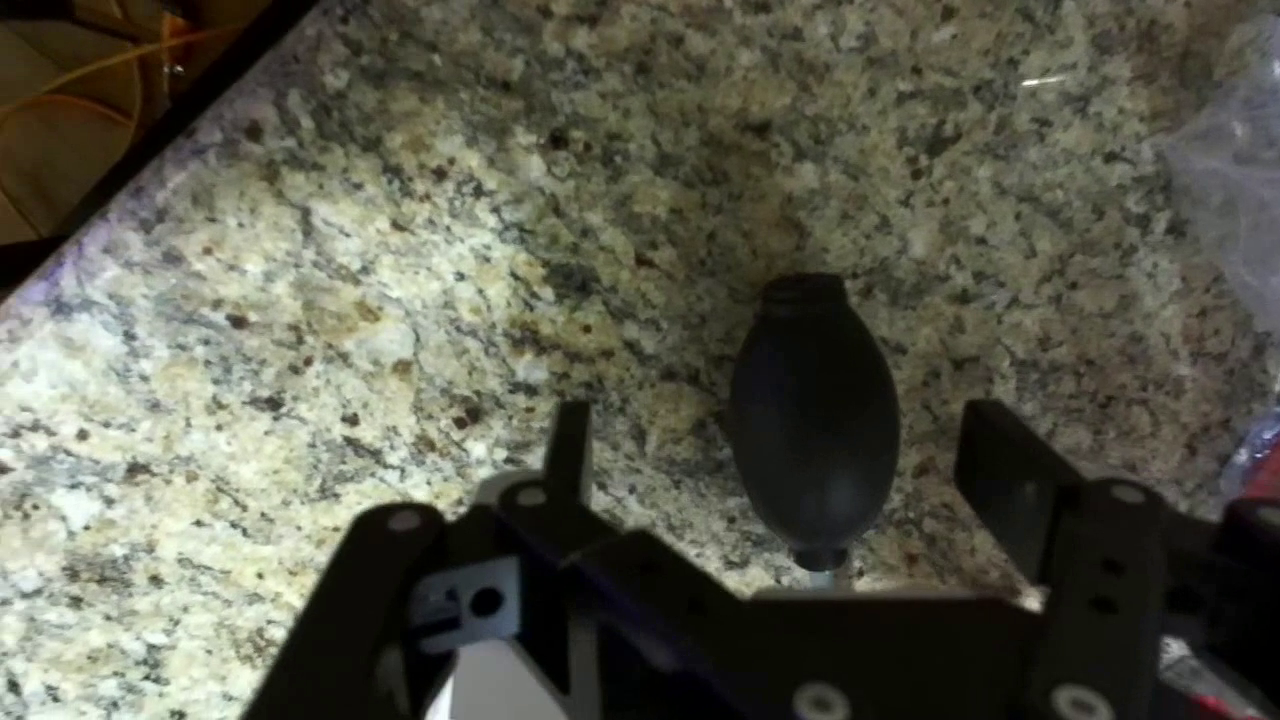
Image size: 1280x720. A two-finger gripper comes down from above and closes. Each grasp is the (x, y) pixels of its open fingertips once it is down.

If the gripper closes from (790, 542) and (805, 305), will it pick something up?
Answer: No

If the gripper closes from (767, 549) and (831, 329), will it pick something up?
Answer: No

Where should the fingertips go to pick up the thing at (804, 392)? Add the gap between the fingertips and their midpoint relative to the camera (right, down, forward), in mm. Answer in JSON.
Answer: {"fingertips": [[680, 424], [904, 415]], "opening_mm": 77, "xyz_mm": [49, 19, 238]}

